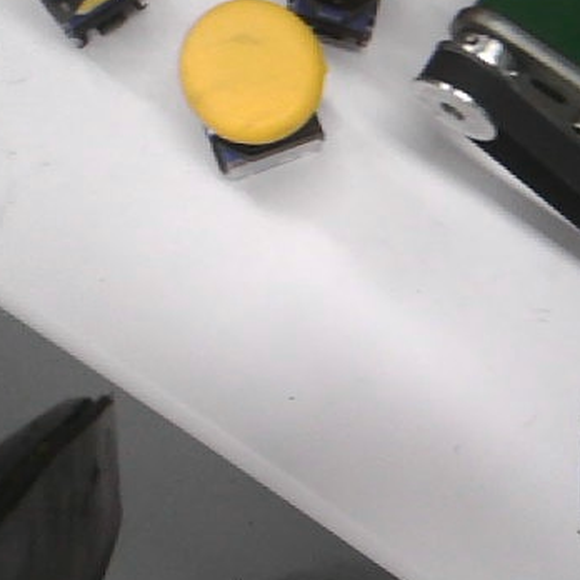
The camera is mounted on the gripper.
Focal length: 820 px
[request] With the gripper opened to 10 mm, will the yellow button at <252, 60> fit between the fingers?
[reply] No
